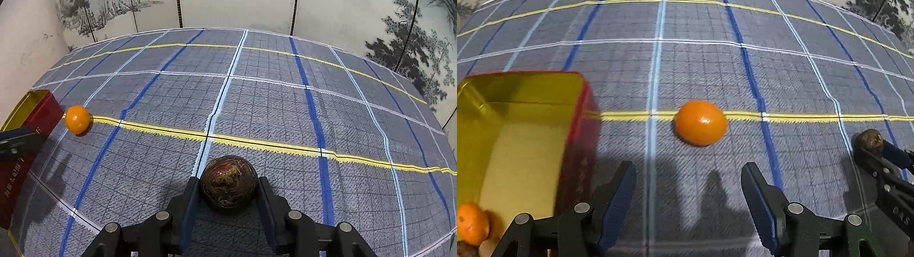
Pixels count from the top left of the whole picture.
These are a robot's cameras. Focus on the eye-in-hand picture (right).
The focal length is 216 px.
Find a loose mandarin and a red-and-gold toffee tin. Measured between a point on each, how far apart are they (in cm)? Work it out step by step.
Loose mandarin: pixel (700, 122), depth ≈ 15.6 cm
Red-and-gold toffee tin: pixel (510, 145), depth ≈ 15.3 cm
Offset across the image ≈ 18.0 cm
Depth offset = 15.6 - 15.3 = 0.3 cm
Straight-line distance = √(offset across the image² + depth offset²) = √(18.0² + 0.3²) = 18.0 cm
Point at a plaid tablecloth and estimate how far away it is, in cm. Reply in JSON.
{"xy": [686, 54], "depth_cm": 23.8}
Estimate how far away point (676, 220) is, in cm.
14.0
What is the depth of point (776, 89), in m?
0.220
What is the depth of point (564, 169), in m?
0.106
